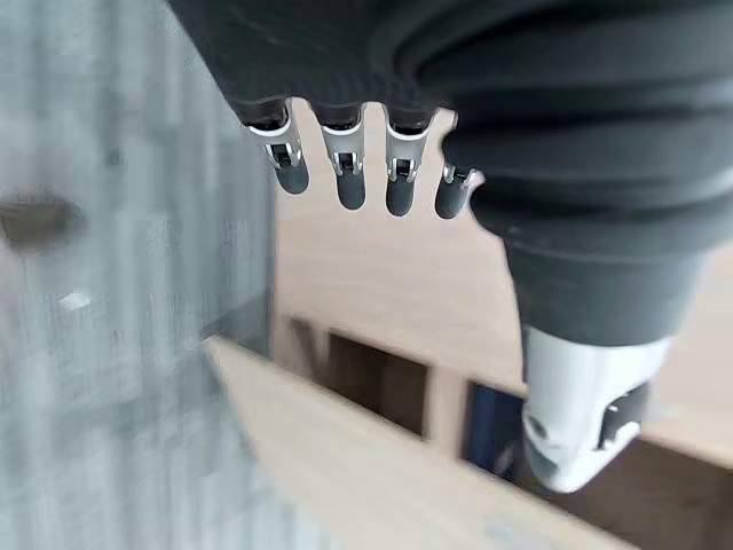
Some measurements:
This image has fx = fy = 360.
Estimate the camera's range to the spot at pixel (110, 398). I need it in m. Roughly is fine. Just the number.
0.61
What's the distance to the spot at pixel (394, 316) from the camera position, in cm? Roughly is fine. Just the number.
57
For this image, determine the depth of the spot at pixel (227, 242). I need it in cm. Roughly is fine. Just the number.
72
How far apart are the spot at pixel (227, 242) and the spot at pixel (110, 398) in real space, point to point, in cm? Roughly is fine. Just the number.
34
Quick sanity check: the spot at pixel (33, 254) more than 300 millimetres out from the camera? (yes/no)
Yes
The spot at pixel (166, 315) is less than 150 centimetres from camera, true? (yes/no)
Yes
